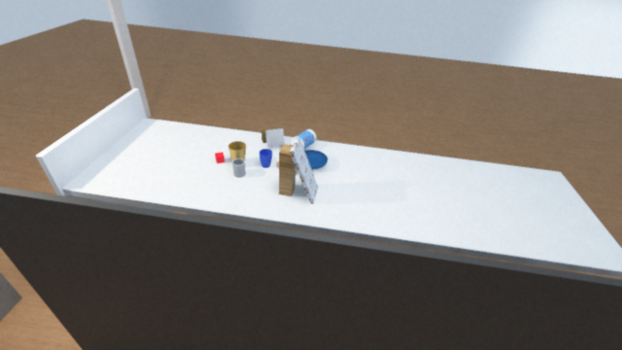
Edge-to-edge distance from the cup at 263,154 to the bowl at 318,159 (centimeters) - 10.7 cm
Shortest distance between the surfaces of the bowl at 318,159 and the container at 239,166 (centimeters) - 21.7 cm
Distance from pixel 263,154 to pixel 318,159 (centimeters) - 23.2 cm
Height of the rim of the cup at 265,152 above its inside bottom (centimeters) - 6.0 cm
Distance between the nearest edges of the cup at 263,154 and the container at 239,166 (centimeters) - 6.5 cm
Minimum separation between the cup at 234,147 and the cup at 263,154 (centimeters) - 5.1 cm
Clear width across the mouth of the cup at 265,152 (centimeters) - 5.1 cm
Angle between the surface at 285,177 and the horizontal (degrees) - 90°
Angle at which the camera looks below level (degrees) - 38°
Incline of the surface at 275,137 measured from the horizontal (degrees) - 60°
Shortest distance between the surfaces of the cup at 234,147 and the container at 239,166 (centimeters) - 1.4 cm
